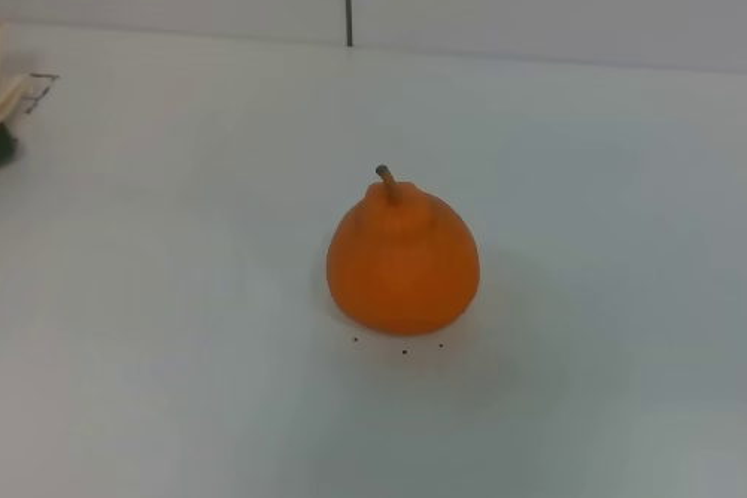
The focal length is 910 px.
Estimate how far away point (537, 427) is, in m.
0.465
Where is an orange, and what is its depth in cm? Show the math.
Position in the image: (403, 260)
Edge pixels: (339, 227), (470, 303)
Apparent size = √((470 − 339)² + (303 − 227)²) = 151 px
Physical size ≈ 8.1 cm
Distance = focal length × physical size / apparent size = 910 × 8.1 / 151 = 48.8 cm
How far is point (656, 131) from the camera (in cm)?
64.3
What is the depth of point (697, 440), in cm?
46.4
